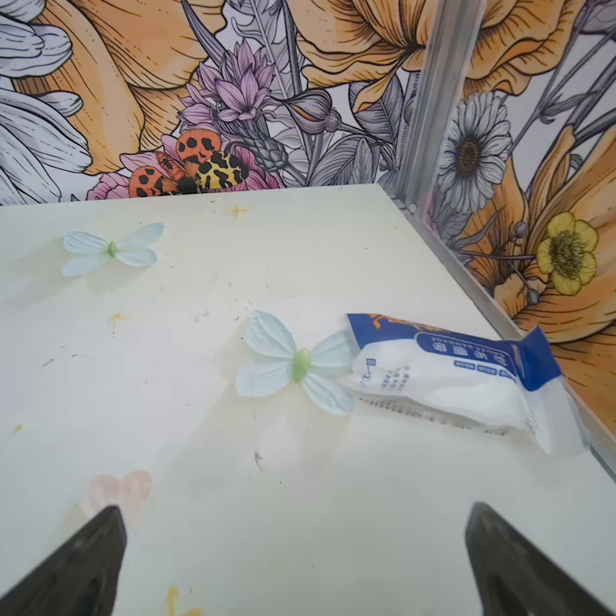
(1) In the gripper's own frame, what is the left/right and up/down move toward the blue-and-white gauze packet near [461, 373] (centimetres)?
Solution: Go 9.8 cm to the right and 2.9 cm down.
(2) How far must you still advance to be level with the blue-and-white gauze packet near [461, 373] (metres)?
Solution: 0.108 m ahead.
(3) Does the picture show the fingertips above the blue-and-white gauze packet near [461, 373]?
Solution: No.
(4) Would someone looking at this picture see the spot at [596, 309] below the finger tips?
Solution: No.
